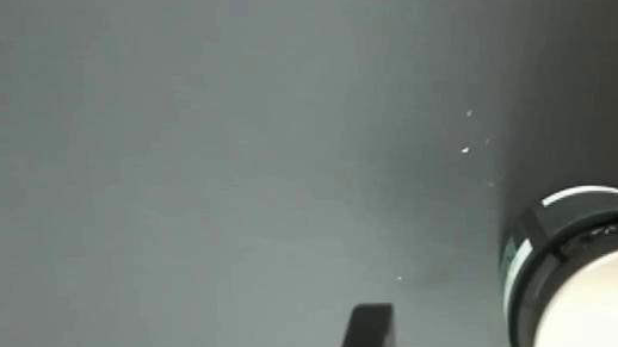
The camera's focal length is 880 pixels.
depth of pixel (112, 113) (centimetres)	33
depth of pixel (105, 336) (centimetres)	34
depth of pixel (7, 193) (centimetres)	34
depth of pixel (153, 309) (centimetres)	34
